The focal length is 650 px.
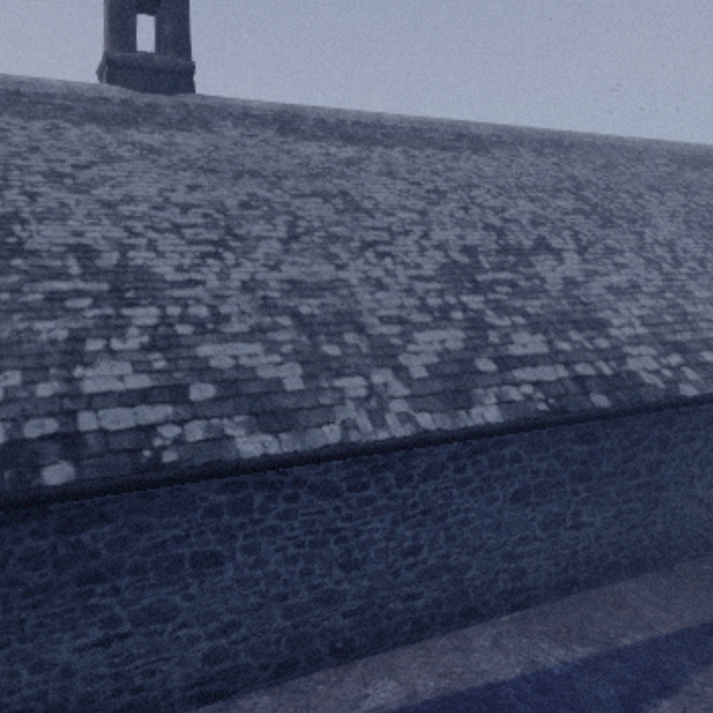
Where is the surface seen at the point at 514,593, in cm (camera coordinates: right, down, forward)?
(236, 347, 1027)

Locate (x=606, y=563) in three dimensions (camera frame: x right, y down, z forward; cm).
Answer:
(404, 326, 1105)

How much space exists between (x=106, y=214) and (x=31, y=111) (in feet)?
11.4

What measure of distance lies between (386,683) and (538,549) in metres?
3.18

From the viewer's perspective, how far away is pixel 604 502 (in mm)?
10918

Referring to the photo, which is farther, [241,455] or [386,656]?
[386,656]

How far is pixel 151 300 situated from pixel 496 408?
207 inches

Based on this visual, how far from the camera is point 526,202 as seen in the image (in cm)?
1471

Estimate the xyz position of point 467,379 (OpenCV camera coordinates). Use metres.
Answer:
(1.69, 0.30, 10.06)

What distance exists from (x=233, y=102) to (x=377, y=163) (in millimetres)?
3485

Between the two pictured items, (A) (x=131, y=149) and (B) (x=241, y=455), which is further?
(A) (x=131, y=149)

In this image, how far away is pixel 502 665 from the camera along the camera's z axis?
354 inches

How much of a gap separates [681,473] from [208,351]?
840cm

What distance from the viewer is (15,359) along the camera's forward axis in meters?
7.97

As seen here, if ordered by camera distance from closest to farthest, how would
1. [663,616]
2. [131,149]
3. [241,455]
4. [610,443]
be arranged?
[241,455], [663,616], [610,443], [131,149]

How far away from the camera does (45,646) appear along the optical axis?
7.43 m

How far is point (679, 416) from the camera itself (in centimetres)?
1155

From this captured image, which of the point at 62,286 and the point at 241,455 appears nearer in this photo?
the point at 241,455

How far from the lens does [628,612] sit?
10.3 meters

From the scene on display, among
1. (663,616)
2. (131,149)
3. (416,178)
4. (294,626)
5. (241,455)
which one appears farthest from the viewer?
(416,178)

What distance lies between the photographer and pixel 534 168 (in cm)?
1618

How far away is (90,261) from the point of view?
950 cm

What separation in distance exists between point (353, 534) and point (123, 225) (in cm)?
595
